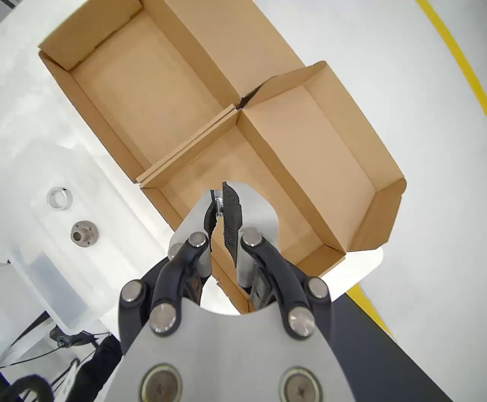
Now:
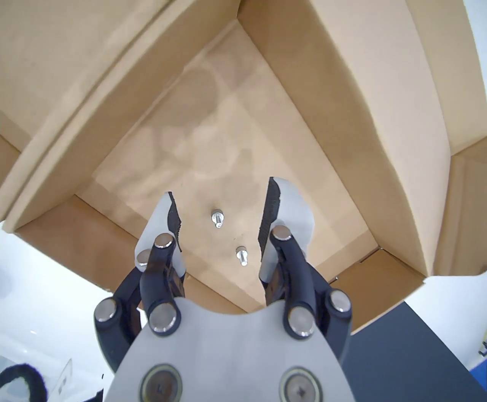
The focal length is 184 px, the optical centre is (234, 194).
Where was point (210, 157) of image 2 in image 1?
[221, 177]
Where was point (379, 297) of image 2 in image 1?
[319, 270]
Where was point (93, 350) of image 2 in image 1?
hidden
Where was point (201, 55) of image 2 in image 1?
[222, 137]
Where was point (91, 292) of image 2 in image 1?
[144, 250]
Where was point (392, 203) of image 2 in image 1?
[304, 198]
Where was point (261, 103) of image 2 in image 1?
[245, 156]
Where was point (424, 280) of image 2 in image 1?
[345, 256]
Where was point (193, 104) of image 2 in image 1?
[217, 155]
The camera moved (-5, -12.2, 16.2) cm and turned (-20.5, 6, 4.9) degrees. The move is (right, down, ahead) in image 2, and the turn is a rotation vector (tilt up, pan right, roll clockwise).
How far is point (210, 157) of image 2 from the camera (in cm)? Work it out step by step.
In image 1: (221, 177)
Lens distortion: small
Without the rotation = (221, 177) rotated by (20.5, -6, -4.9) degrees = (194, 107)
Disparity in y = 107 − 157 = -50 px
Pixels from centre = 107 − 194 = -87 px
Depth = (focal length × move down − pixels from centre × move ahead) ÷ disparity = (184 × (-12.2) − (-87) × 16.2) ÷ (-50) = (-2244.8 − (-1409.4)) ÷ (-50) = -835.4 ÷ (-50) = 16.7 cm
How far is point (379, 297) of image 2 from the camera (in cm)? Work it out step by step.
In image 1: (319, 270)
Lens distortion: too large to triangulate
Depth by eye ≈ 20.3 cm
